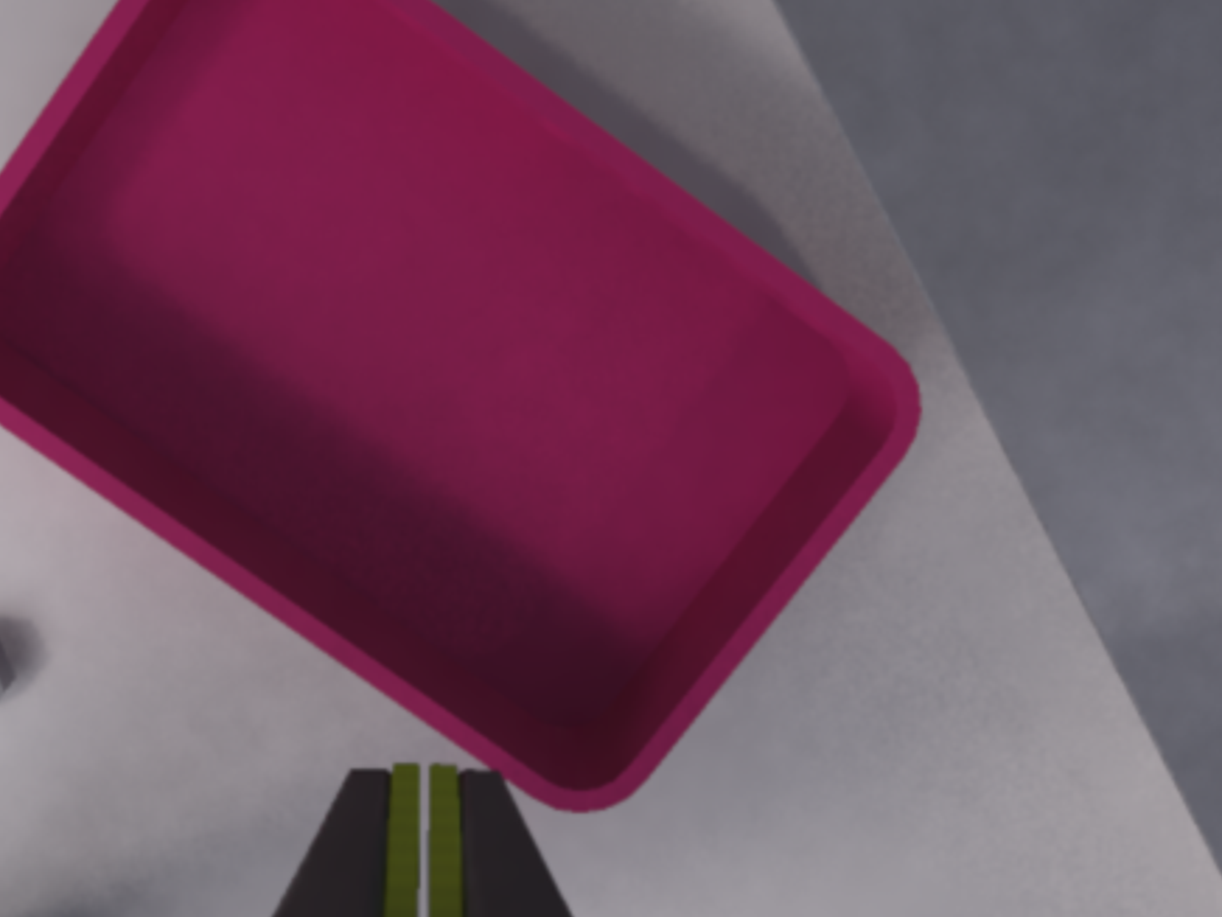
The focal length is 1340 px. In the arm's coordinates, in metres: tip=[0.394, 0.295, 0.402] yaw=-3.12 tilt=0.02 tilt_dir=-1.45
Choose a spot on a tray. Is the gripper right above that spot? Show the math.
Tray: at (413, 351)
Spot straight below the gripper: (430, 312)
Gap right in the image ≈ -0.005 m
Gap up in the image ≈ -0.014 m
Image right, in the arm's axes = (cos(yaw), sin(yaw)) = (cos(-3.12), sin(-3.12)) = (-1.000, -0.022)
Image up, in the arm's axes = (-sin(yaw), cos(yaw)) = (0.022, -1.000)
Move = gap right × image right + gap up × image up = -0.005 × (-1.000, -0.022) + (-0.014) × (0.022, -1.000) = (0.005, 0.014) m
New position = tip + move = (0.394, 0.295) + (0.005, 0.014) = (0.399, 0.309) m
Length of the move = √(0.005² + 0.014²) = 0.015 m
Lined up (within 0.02 m)? 0.015 < 0.02, so yes
